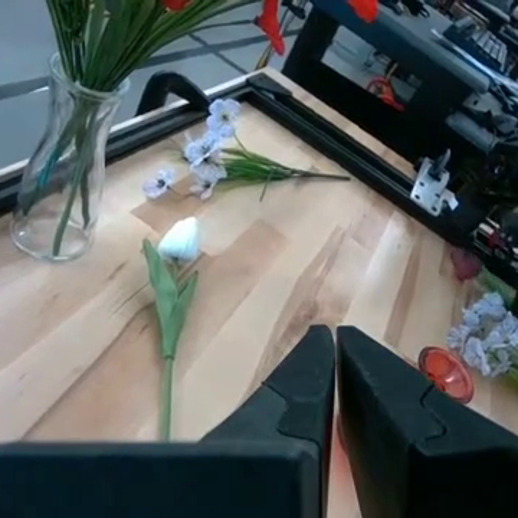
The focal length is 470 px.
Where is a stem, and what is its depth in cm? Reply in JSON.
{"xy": [169, 360], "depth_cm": 33.0}
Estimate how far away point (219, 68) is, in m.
2.869
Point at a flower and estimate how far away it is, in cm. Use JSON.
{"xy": [179, 246], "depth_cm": 38.2}
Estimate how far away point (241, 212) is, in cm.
49.6
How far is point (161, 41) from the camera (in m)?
0.264
